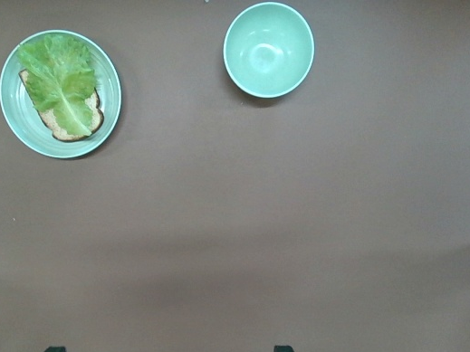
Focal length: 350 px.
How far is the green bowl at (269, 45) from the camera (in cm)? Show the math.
Real size ≈ 13.6 cm
Edge pixels: (223, 49), (313, 49)
Apparent size = 313 - 223 = 90 px
Depth = focal length * real size / apparent size = 350 * 13.6 / 90 = 52.9 cm
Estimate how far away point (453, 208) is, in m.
0.603
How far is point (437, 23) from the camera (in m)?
0.555
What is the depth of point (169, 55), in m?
0.573
